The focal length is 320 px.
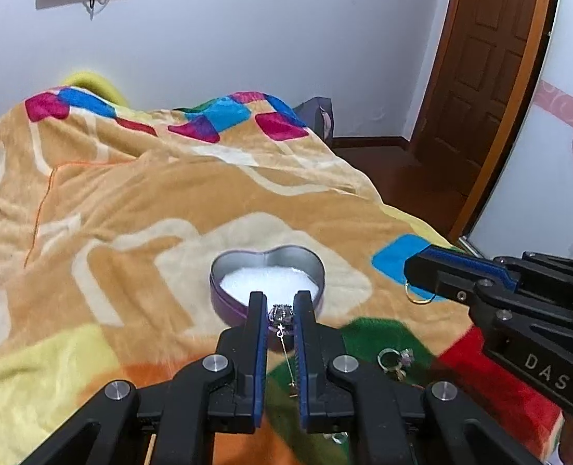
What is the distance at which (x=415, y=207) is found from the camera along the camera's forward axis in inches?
65.02

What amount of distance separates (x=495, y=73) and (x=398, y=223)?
1722 millimetres

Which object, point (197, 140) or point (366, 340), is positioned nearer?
point (366, 340)

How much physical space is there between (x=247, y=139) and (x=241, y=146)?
2.8cm

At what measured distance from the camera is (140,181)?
359 mm

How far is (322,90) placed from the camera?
5.514 feet

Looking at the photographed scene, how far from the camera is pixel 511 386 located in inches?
8.40

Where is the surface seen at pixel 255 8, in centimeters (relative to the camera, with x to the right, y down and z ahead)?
(-14.0, -103.5, 120.9)

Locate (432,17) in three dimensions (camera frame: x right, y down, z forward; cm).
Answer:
(98.5, -142.3, 161.8)

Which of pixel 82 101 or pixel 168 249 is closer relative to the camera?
pixel 168 249

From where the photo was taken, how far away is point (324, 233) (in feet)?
1.206

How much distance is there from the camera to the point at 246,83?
1460mm

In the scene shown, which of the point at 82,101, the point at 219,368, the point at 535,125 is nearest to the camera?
the point at 219,368

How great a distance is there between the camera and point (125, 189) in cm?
35.2

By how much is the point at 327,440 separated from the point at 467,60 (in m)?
2.118

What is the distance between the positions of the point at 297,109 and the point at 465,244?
1043 mm

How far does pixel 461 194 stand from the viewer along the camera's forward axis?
1.831 metres

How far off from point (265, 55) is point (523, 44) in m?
1.441

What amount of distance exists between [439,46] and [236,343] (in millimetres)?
2282

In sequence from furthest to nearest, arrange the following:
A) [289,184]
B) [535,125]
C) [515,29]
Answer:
1. [515,29]
2. [535,125]
3. [289,184]

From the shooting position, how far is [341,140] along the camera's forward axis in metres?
1.996

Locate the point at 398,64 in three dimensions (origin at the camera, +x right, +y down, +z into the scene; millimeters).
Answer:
(725, -1077, 1771)

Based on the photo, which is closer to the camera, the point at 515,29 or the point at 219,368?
the point at 219,368
